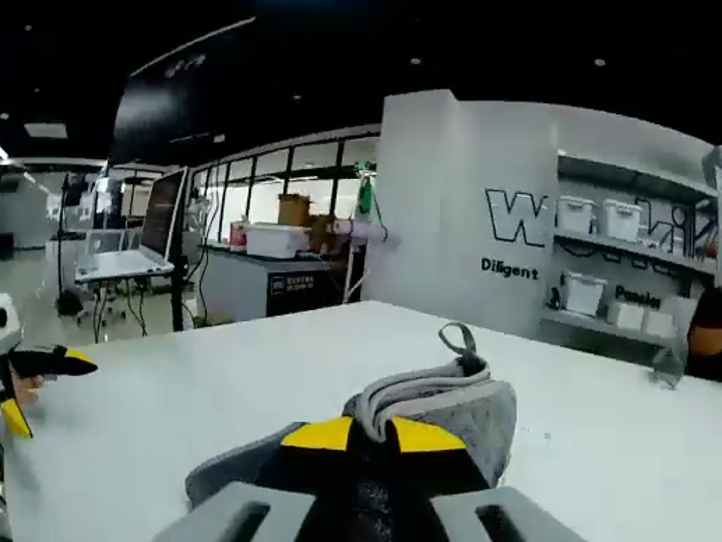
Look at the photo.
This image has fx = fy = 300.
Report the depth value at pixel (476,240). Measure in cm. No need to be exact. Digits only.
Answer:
263
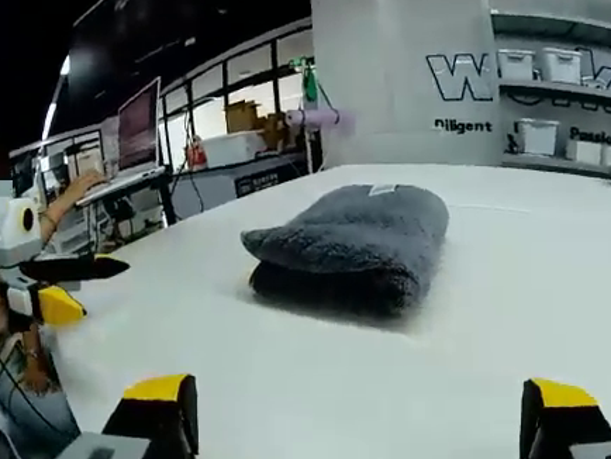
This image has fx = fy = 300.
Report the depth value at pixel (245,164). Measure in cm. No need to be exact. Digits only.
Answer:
228
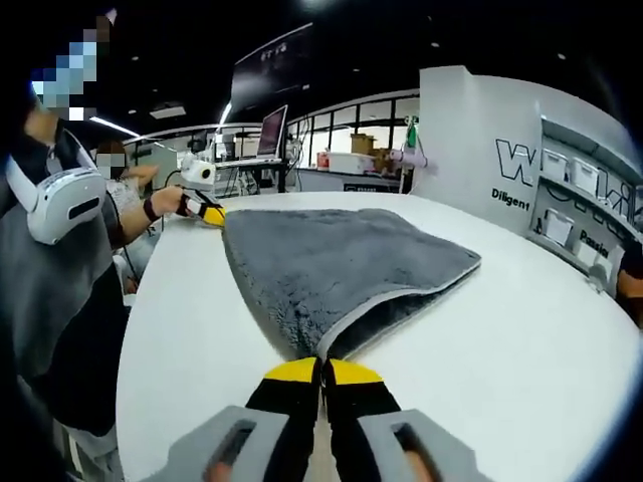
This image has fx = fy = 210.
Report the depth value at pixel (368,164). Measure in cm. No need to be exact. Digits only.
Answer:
242
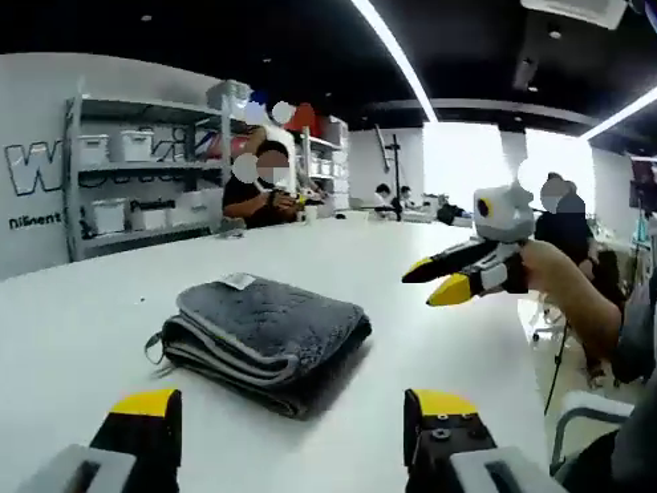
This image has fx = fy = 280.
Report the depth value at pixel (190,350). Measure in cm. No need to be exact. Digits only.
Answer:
24
